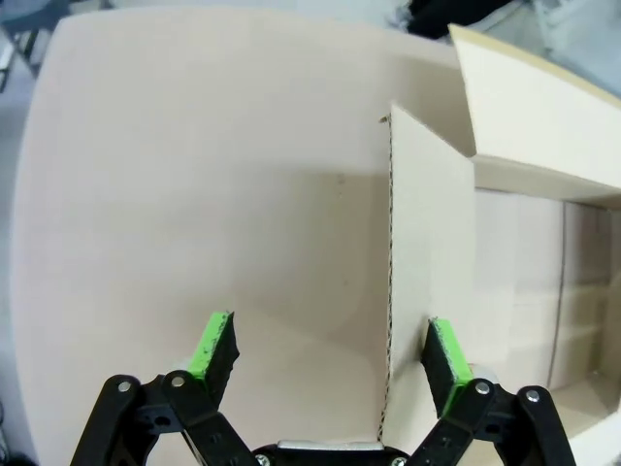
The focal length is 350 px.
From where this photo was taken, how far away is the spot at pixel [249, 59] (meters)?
0.300
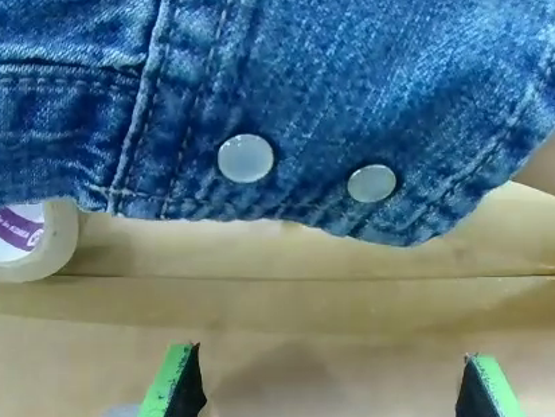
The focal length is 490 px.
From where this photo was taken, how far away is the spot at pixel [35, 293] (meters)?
0.210
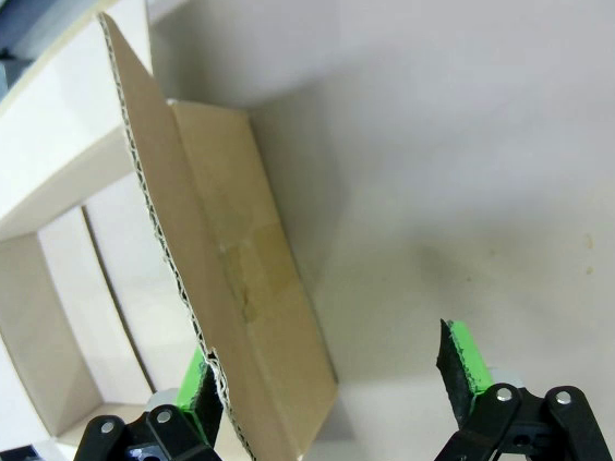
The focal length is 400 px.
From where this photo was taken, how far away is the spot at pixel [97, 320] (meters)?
0.423
